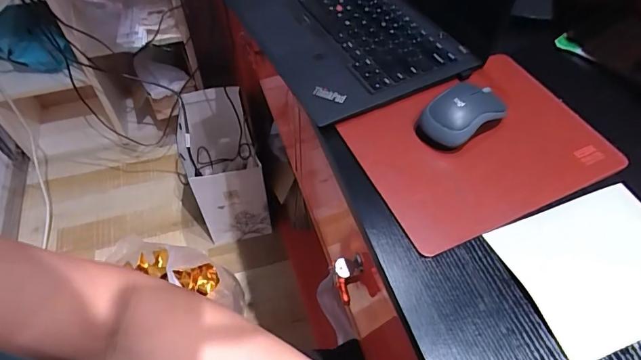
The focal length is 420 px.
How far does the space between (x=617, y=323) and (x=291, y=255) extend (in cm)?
94.7

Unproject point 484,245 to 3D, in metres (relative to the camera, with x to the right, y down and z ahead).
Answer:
(0.138, 0.056, 0.350)

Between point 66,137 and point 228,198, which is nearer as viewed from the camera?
point 228,198

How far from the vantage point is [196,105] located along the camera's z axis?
3.783ft

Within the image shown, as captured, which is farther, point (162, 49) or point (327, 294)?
point (162, 49)

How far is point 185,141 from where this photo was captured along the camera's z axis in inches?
43.55

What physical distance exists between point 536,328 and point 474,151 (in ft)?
0.563

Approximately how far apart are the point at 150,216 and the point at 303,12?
0.961m

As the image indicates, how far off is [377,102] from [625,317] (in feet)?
0.924

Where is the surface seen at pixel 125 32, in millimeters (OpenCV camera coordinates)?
(-518, -392, 1100)

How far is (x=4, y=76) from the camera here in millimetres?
1183

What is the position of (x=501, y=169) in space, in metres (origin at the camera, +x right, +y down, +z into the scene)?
(0.173, -0.010, 0.397)

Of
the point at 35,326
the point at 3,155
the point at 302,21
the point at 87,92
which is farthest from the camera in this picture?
the point at 87,92

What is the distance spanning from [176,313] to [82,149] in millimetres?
1372

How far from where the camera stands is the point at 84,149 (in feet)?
4.636

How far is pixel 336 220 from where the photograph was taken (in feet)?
4.090

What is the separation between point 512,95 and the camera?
448 millimetres

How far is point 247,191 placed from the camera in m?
1.042

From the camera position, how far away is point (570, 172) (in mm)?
391

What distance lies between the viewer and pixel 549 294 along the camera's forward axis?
0.329 meters

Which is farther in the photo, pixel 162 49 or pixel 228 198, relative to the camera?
pixel 162 49

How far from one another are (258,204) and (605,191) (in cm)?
83.4

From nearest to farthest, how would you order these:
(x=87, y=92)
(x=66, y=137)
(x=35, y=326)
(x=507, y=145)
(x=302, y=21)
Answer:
(x=35, y=326), (x=507, y=145), (x=302, y=21), (x=87, y=92), (x=66, y=137)
